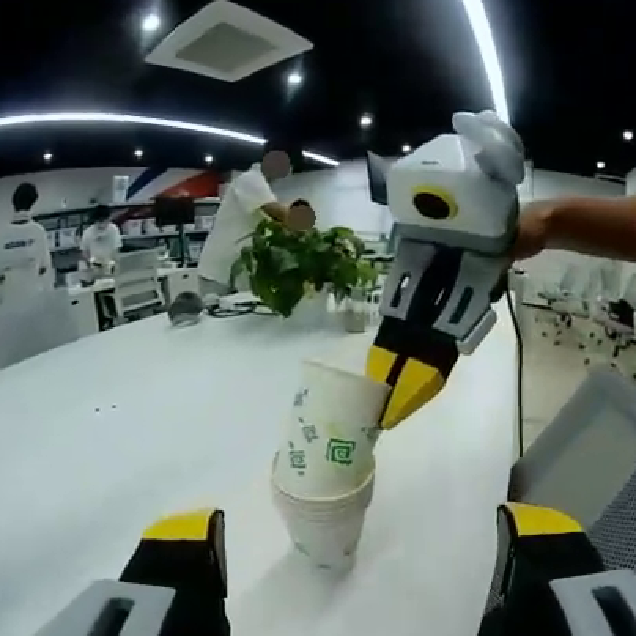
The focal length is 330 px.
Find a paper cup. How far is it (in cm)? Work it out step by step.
Location: (325, 457)
Endpoints: (288, 424), (371, 447)
Apparent size = √((371 - 288)² + (447 - 424)²) = 86 px
Physical size ≈ 5.5 cm
Distance = focal length × physical size / apparent size = 330 × 5.5 / 86 = 21.1 cm
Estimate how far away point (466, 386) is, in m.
0.60
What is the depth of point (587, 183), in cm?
406.0
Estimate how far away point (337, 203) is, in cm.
566.2
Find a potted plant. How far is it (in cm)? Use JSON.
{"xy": [293, 268], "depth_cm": 78.4}
